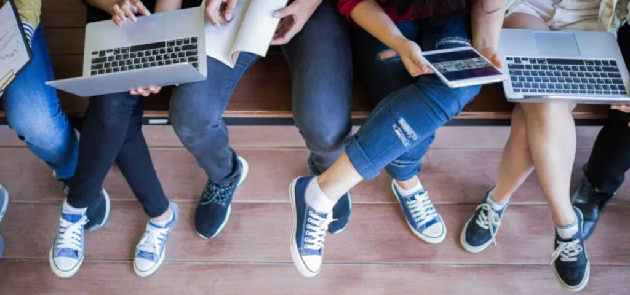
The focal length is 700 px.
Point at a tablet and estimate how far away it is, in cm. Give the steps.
Location: (463, 67)
Opposite edges: (422, 55), (506, 77)
Size in pixels = sqrt((506 - 422)^2 + (77 - 55)^2) = 87 px
Actual size: about 20.0 cm
Distance = focal length * actual size / size in pixels = 700 * 20.0 / 87 = 160.9 cm
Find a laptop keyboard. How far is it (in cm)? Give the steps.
Location: (144, 56)
Opposite edges: (90, 64), (195, 48)
Size in pixels = sqrt((195 - 90)^2 + (64 - 48)^2) = 106 px
Actual size: about 26.0 cm
Distance = focal length * actual size / size in pixels = 700 * 26.0 / 106 = 171.7 cm
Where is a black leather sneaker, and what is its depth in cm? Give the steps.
Location: (571, 259)
Opposite edges: (571, 291), (573, 207)
Size in pixels = sqrt((573 - 571)^2 + (291 - 207)^2) = 84 px
Actual size: about 22.5 cm
Distance = focal length * actual size / size in pixels = 700 * 22.5 / 84 = 187.5 cm
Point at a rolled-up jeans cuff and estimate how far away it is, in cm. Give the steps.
Location: (360, 160)
Opposite edges: (348, 141), (372, 178)
Size in pixels = sqrt((372 - 348)^2 + (178 - 141)^2) = 44 px
Actual size: about 10.6 cm
Distance = focal length * actual size / size in pixels = 700 * 10.6 / 44 = 168.6 cm
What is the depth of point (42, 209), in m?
2.135
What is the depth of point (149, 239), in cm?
200.2
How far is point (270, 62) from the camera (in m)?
1.917
